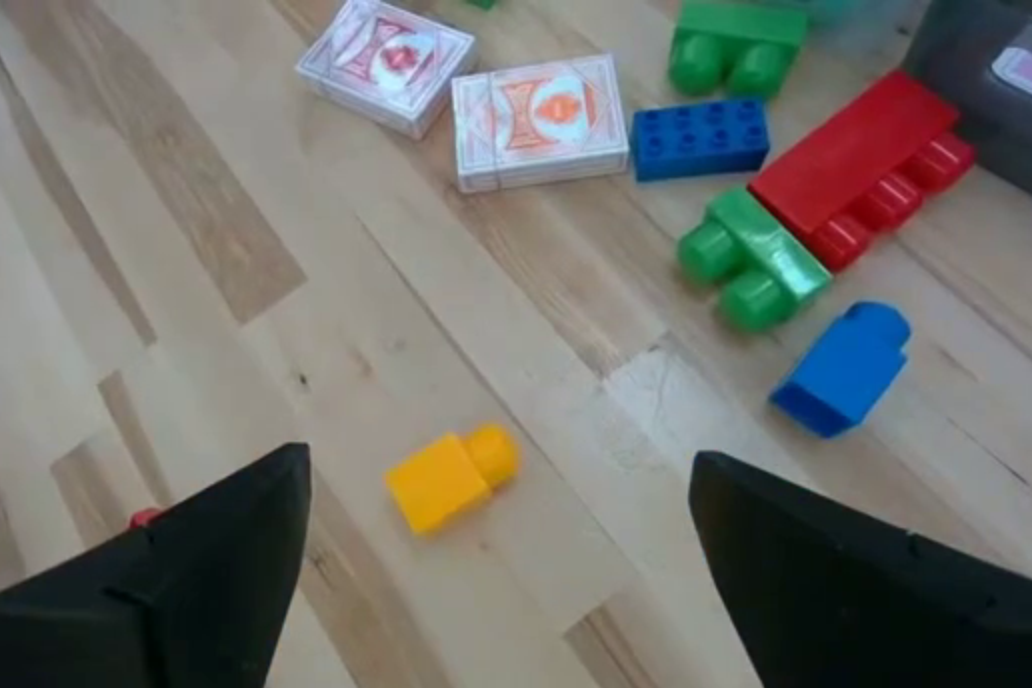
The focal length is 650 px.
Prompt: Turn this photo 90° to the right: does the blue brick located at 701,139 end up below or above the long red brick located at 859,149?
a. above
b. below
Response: a

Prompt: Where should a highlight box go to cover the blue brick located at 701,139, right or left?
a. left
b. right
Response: b

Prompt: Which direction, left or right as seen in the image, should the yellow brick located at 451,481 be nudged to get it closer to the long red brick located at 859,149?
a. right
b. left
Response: a

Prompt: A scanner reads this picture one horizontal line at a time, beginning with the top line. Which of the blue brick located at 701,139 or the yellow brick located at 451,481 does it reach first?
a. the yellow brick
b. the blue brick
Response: b

